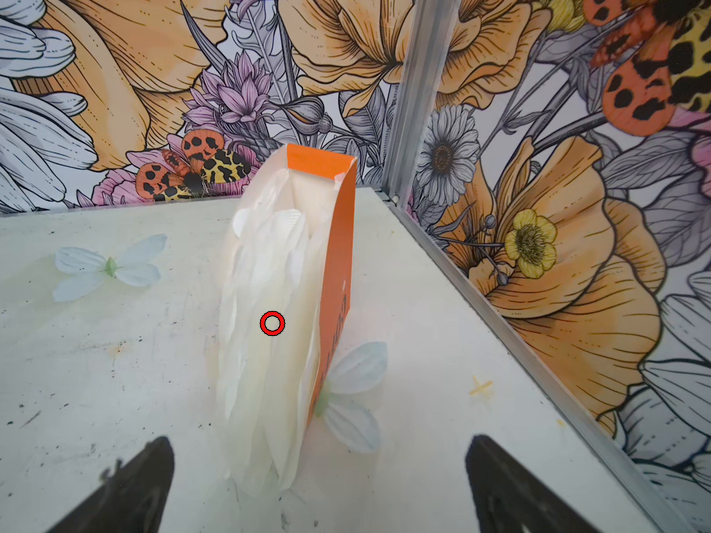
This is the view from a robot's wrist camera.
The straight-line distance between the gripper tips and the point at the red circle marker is 6.3 centimeters.
